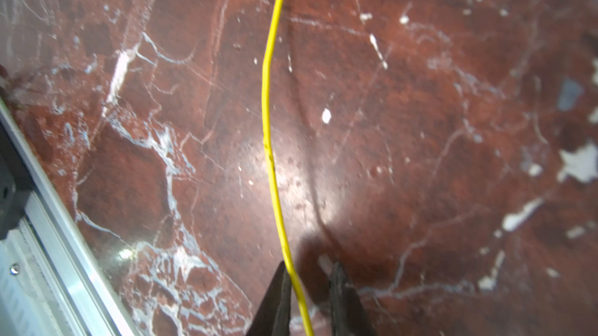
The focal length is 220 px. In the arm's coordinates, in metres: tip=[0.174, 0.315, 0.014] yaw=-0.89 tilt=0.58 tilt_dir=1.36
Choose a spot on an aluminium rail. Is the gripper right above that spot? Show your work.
Aluminium rail: pixel (51, 218)
Going straight down, the gripper lands at: (311, 262)
Gap right in the image: about -0.221 m
Gap up in the image: about -0.008 m (measured parallel to the ground, though from here the point appears above the landing spot)
Image right, in the arm's axes = (cos(yaw), sin(yaw)) = (cos(-0.89), sin(-0.89)) = (0.629, -0.777)
Image up, in the arm's axes = (-sin(yaw), cos(yaw)) = (0.777, 0.629)
Move = gap right * image right + gap up * image up = -0.221 * (0.629, -0.777) + (-0.008) * (0.777, 0.629) = (-0.145, 0.167) m
New position = tip + move = (0.174, 0.315) + (-0.145, 0.167) = (0.029, 0.482) m
Distance to move = sqrt((-0.145)^2 + 0.167^2) = 0.221 m
Lined up (within 0.02 m)? 0.221 >= 0.02, so no
